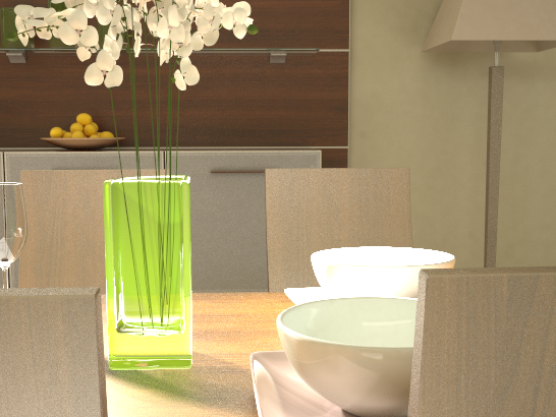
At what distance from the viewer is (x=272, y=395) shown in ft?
3.23

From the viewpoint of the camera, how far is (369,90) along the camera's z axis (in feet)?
12.9

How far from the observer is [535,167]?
13.2 feet

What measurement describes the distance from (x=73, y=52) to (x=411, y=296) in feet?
8.51

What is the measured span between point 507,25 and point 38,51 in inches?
71.1

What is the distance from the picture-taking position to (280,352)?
3.66 ft

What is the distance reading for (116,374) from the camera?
3.80ft

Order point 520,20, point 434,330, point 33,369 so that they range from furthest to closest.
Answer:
point 520,20, point 434,330, point 33,369

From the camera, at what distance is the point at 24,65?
12.4 feet

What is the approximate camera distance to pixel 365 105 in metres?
3.94

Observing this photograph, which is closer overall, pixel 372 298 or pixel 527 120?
pixel 372 298

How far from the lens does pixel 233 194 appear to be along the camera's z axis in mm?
3548

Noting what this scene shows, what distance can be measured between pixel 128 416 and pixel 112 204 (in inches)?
11.6

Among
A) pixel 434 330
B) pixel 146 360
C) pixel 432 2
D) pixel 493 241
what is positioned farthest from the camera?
pixel 432 2

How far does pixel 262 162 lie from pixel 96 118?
2.57 feet

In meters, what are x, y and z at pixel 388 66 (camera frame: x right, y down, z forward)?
(0.47, -0.61, 3.94)

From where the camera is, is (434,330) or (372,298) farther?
(372,298)

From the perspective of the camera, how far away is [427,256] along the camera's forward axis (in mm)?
1542

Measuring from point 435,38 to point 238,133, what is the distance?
90 centimetres

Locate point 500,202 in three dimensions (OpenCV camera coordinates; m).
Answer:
(0.98, -0.02, 4.02)

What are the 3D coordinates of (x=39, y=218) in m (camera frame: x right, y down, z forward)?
(-0.56, 0.02, 2.13)

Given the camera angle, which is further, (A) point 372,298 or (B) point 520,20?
(B) point 520,20

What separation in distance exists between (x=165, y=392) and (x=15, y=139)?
294 cm
